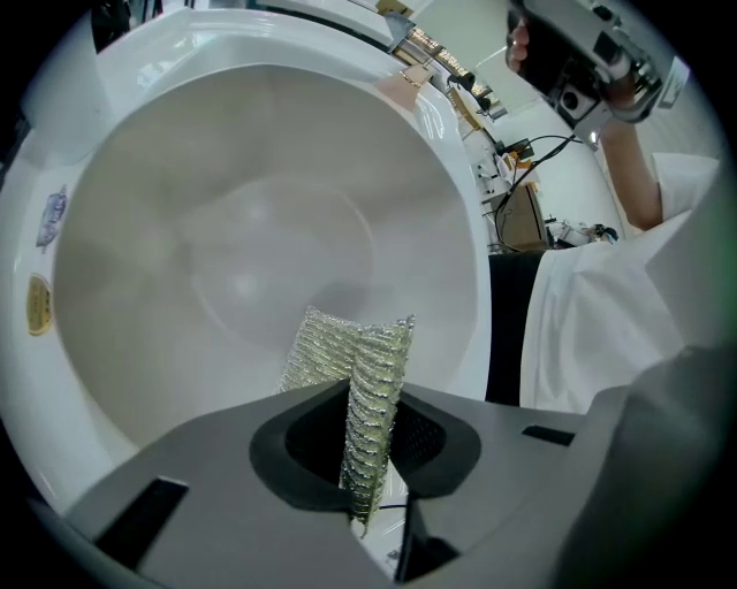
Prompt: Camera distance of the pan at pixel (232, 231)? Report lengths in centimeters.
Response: 13.0 cm

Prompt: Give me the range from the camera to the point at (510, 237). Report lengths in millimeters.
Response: 1918 mm

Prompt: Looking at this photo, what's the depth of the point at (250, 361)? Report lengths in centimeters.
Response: 13.5 cm

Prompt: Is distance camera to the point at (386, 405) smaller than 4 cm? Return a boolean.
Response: false

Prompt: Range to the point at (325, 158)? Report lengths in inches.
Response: 5.8 in

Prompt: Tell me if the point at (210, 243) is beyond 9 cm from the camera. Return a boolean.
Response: true

